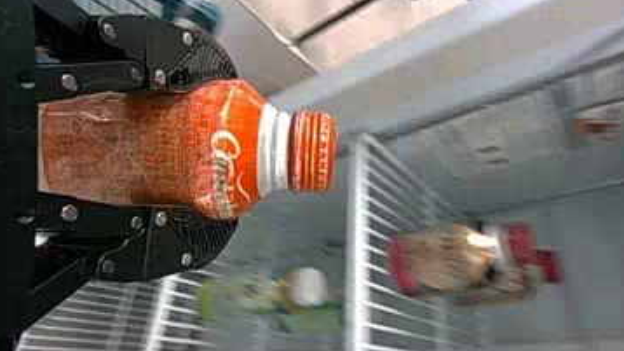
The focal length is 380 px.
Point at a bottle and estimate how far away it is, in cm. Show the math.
Location: (201, 149)
Endpoints: (188, 93), (188, 205)
Size in the image = 205 - 93 = 112 px
Real size ~ 4.4 cm
Depth = focal length * real size / size in the image = 380 * 4.4 / 112 = 14.9 cm
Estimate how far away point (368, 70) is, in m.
0.36
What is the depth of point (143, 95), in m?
0.15
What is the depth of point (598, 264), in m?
0.52
